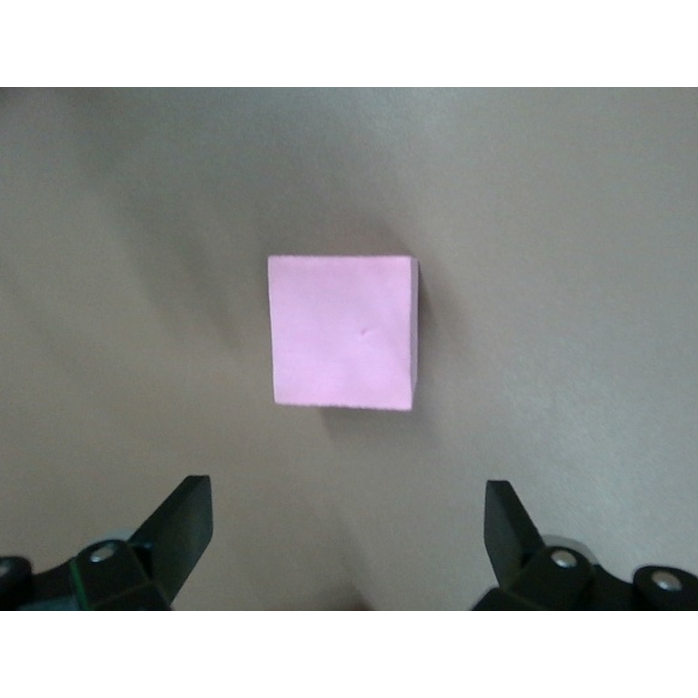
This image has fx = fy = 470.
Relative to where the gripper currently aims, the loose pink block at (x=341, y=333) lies 0.005 meters left and 0.057 meters up.
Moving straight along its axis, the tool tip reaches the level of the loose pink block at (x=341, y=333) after 0.031 meters.
